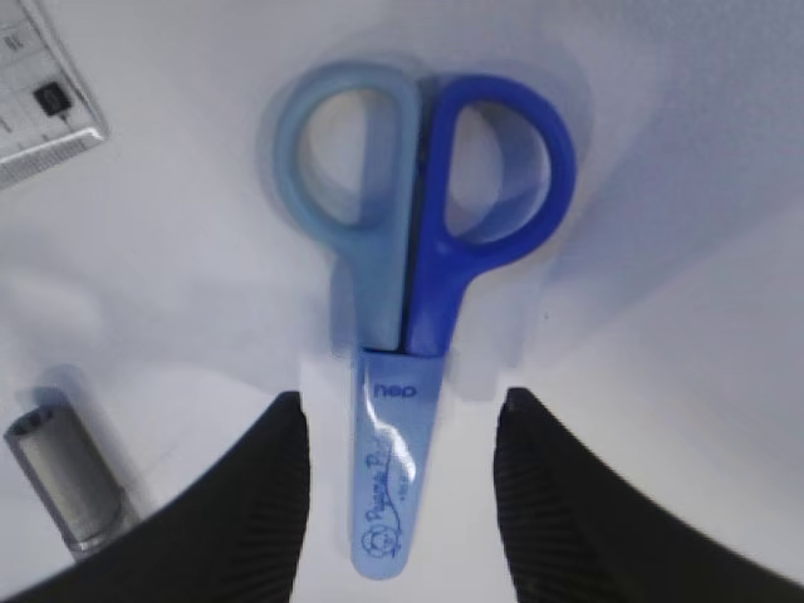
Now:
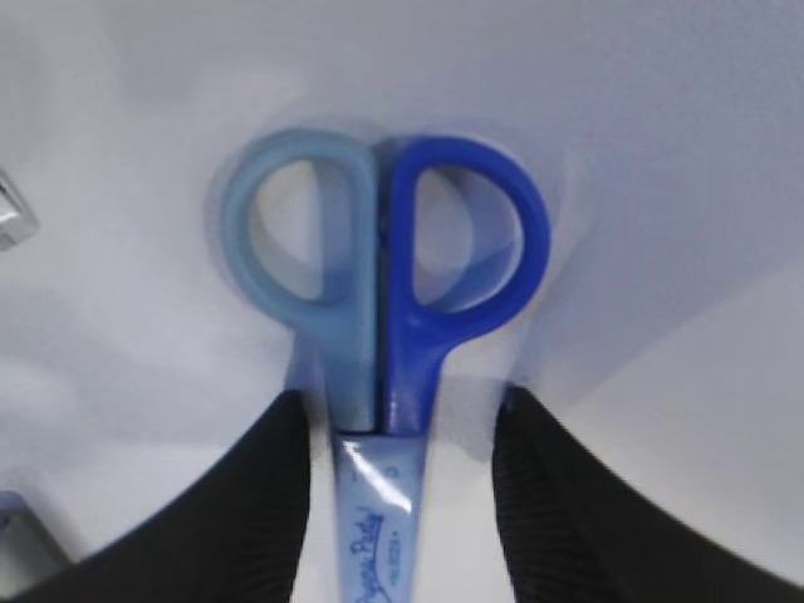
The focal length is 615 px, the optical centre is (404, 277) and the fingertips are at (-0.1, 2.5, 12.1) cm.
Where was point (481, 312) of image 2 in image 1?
[507, 243]
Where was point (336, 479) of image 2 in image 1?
[357, 398]
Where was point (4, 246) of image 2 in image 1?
[77, 151]
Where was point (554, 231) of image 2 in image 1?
[579, 173]
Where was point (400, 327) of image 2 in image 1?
[429, 252]
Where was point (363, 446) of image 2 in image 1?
[386, 364]
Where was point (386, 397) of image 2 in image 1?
[410, 319]
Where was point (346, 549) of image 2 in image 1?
[360, 460]
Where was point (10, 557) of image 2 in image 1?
[52, 448]
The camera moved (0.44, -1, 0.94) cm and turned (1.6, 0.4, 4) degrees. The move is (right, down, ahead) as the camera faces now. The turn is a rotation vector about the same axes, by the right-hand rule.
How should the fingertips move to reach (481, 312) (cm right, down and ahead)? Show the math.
Match in image 1: (507, 243)
Lens distortion: small
With the camera's turn undone = (507, 243) rotated by (-1.6, -0.4, -4) degrees = (500, 253)
Parallax in y = 253 - 312 = -59 px
Pixels from centre = 253 - 277 = -24 px
Depth = (focal length × move down - pixels from centre × move ahead) / parallax = (615 × (-1) - (-24) × 0.94) / (-59) = (-615 - (-22.56)) / (-59) = -592.44 / (-59) = 10.0 cm
Right of the camera = (x - centre x) × depth / focal length = (481 - 404) × 10.0 / 615 = 1.3 cm
Down from the camera = (y - centre y) × depth / focal length = (312 - 277) × 10.0 / 615 = 0.6 cm
Offset = (right, down, depth) - fingertips = (1.3, 0.6, 10.0) - (-0.1, 2.5, 12.1) = (1.4, -1.9, -2.1) cm
If I closed now, would that point be between the fingertips? no
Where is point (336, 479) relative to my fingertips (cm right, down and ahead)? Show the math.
Match in image 1: (357, 398)
Lens distortion: small
With the camera's turn undone = (357, 398) rotated by (-1.6, -0.4, -4) degrees = (362, 419)
Parallax in y = 419 - 479 = -60 px
Pixels from centre = 419 - 277 = 142 px
Depth = (focal length × move down - pixels from centre × move ahead) / parallax = (615 × (-1) - 142 × 0.94) / (-60) = (-615 - 133.48) / (-60) = -748.48 / (-60) = 12.5 cm
Right of the camera = (x - centre x) × depth / focal length = (336 - 404) × 12.5 / 615 = -1.4 cm
Down from the camera = (y - centre y) × depth / focal length = (479 - 277) × 12.5 / 615 = 4.1 cm
Offset = (right, down, depth) - fingertips = (-1.4, 4.1, 12.5) - (-0.1, 2.5, 12.1) = (-1.3, 1.6, 0.4) cm
If I closed now, would that point be between the fingertips? maybe
